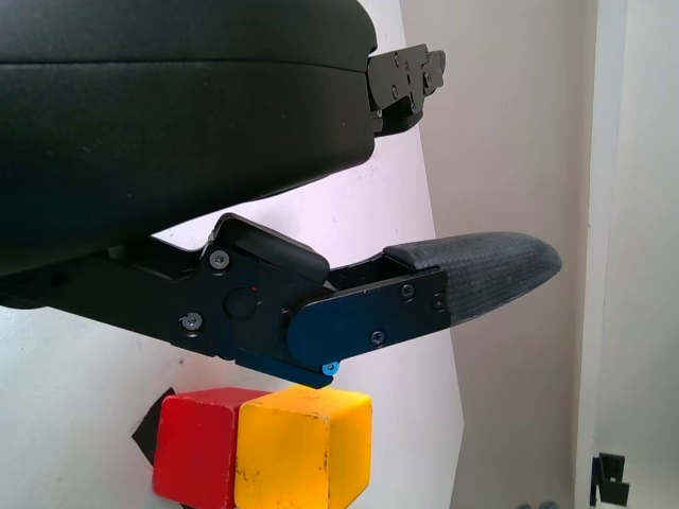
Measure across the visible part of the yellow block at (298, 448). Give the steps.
True size ≈ 6.3 cm
Edges: (238, 448), (370, 448)
Apparent size = 370 - 238 = 132 px
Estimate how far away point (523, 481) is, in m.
0.84
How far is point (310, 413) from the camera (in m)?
0.18
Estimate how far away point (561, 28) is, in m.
0.49
